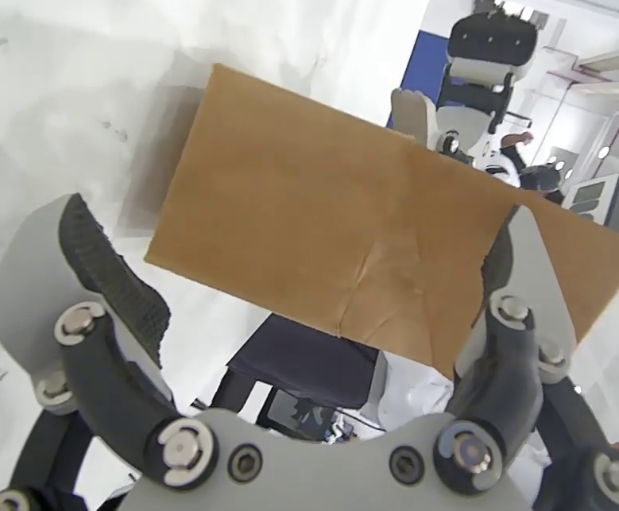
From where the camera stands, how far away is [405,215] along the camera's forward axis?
0.15m

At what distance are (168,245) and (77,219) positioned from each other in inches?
2.53

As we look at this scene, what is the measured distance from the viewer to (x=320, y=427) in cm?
187.1

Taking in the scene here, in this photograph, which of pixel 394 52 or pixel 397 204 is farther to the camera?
pixel 394 52

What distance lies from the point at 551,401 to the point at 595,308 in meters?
0.11

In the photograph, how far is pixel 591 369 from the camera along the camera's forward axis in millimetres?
5629

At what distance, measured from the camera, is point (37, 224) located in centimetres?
9.1

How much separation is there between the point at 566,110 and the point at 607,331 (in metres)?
3.63

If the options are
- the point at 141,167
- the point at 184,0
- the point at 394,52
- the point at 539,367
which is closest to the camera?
the point at 539,367

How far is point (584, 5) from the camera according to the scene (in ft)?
14.70

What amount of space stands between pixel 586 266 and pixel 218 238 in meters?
0.15

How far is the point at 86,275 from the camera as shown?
0.09 m

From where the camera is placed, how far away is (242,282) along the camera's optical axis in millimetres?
165

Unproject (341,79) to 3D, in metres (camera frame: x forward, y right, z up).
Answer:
(0.333, 0.029, 0.162)

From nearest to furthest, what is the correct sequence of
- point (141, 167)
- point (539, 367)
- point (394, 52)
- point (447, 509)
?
1. point (447, 509)
2. point (539, 367)
3. point (141, 167)
4. point (394, 52)

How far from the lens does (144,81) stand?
0.431 feet

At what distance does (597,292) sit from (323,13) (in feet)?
0.75

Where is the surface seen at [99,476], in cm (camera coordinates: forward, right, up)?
(23.3, -12.0, -12.6)

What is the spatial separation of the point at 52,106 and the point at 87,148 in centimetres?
2.0

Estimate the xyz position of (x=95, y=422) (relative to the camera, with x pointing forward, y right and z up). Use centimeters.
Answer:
(7.1, -3.7, -2.9)

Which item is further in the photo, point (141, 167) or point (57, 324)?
point (141, 167)

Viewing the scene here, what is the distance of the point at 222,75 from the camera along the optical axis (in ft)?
0.46

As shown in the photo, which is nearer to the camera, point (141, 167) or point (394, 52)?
point (141, 167)
